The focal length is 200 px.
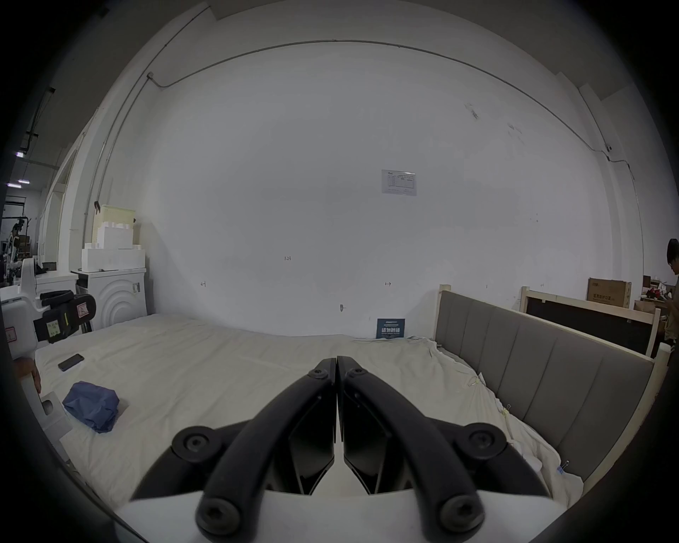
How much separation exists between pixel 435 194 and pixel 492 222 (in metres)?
0.494

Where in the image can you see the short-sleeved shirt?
[91, 405]

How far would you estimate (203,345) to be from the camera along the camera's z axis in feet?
2.684

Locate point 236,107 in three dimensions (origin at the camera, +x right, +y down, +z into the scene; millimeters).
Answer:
(-848, -1353, 1139)

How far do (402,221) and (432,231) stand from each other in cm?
20.8

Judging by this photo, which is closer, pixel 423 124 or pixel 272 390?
pixel 272 390

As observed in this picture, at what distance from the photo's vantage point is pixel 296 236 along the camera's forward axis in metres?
1.181

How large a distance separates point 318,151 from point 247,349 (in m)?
1.234

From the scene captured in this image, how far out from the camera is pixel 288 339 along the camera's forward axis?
3.524ft

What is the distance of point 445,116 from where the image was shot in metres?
1.107

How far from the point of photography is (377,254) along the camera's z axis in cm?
117.7

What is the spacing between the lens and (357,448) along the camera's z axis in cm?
7.5

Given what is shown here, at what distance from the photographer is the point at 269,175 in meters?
1.163

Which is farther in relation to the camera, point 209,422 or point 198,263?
point 198,263

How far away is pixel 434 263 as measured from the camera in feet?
3.838

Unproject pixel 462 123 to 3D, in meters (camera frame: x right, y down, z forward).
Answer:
(0.969, -1.175, 1.103)

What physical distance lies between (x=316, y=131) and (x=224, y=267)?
1.107 metres

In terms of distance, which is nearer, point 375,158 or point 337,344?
point 337,344
